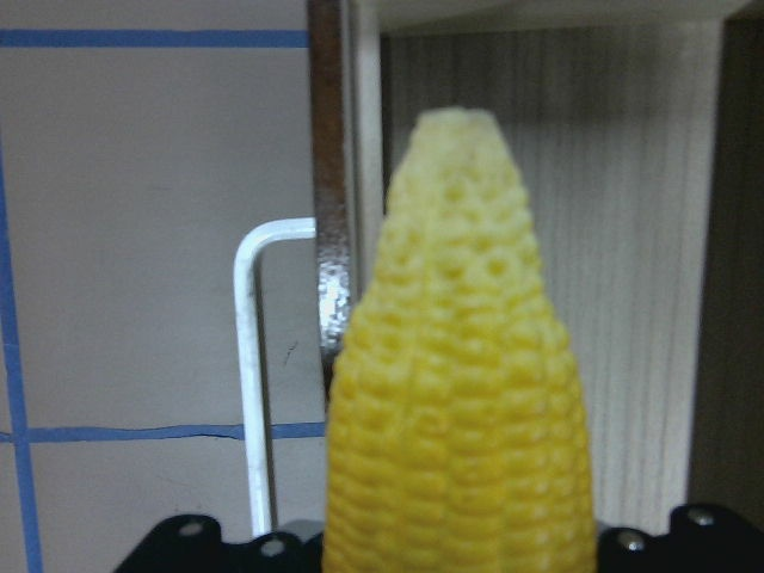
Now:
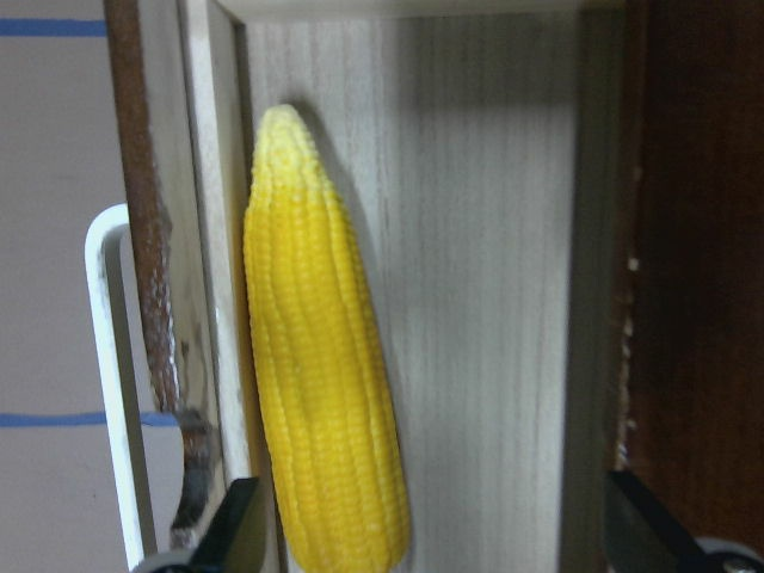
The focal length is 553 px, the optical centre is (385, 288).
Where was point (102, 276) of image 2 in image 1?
[250, 295]
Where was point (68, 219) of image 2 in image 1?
[160, 233]
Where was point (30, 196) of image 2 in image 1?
[122, 211]
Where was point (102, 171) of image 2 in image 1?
[193, 185]
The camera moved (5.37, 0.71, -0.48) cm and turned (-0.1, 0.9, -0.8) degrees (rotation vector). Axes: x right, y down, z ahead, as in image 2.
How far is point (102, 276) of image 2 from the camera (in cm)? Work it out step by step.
In image 1: (250, 295)
Lens distortion: small
With the camera's turn undone = (250, 295) rotated by (0.1, -0.9, 0.8) degrees = (241, 292)
Parallax in x = 241 - 102 = 139 px
Pixels from centre = 241 - 385 = -144 px
Depth = (focal length × move right - pixels from centre × move ahead) / parallax = (553 × 5.37 - (-144) × (-0.48)) / 139 = (2969.61 - 69.12) / 139 = 2900.49 / 139 = 20.9 cm
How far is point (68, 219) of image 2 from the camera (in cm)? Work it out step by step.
In image 1: (160, 233)
Lens distortion: small
With the camera's turn undone = (160, 233) rotated by (0.1, -0.9, 0.8) degrees = (151, 228)
Parallax in x = 151 - 68 = 83 px
Pixels from centre = 151 - 385 = -234 px
Depth = (focal length × move right - pixels from centre × move ahead) / parallax = (553 × 5.37 - (-234) × (-0.48)) / 83 = (2969.61 - 112.32) / 83 = 2857.29 / 83 = 34.4 cm
